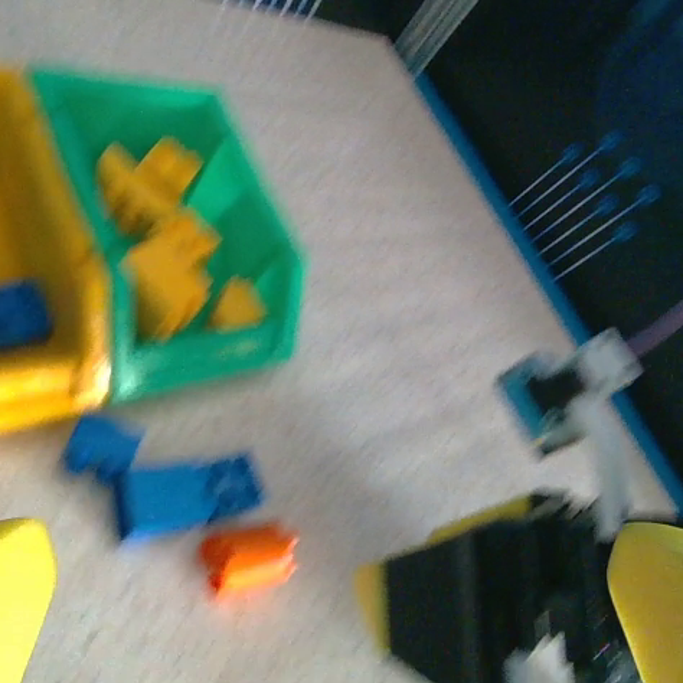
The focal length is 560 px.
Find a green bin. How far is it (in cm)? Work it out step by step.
Pixel: (94, 111)
Endpoints: (145, 80), (218, 377)
Size in pixels = √((218 - 145)² + (377 - 80)²) = 306 px
Actual size ≈ 18.3 cm
Distance from the camera = focal length · actual size / size in pixels = 560 · 18.3 / 306 = 33.5 cm
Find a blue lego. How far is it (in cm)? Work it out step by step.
Pixel: (16, 317)
Endpoints: (7, 286), (19, 345)
Size in pixels = √((19 - 7)² + (345 - 286)²) = 60 px
Actual size ≈ 3.2 cm
Distance from the camera = focal length · actual size / size in pixels = 560 · 3.2 / 60 = 29.9 cm
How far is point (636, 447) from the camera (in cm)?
58.4
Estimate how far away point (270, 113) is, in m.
0.52
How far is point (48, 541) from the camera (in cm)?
9.4
